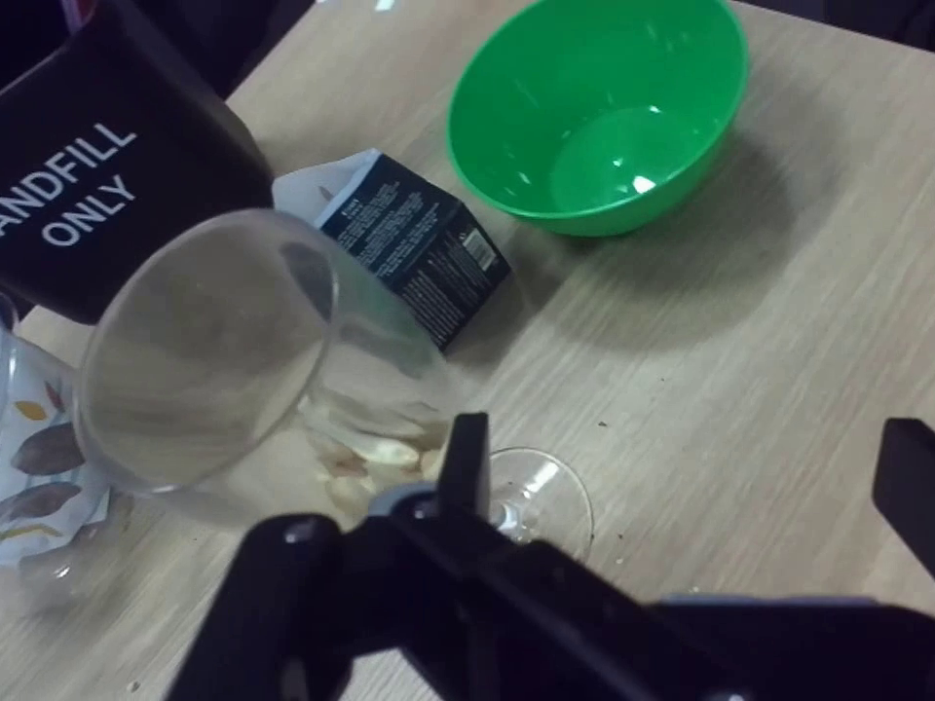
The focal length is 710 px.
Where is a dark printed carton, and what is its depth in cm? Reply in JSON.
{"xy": [419, 254], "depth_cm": 35.6}
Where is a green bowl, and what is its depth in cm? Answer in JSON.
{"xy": [604, 128], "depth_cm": 42.5}
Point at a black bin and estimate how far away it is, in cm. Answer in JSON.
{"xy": [79, 185], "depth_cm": 40.5}
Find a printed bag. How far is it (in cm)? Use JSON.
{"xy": [40, 449], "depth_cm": 39.5}
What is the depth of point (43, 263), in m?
0.430
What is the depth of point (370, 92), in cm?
53.0
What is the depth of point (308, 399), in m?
0.158
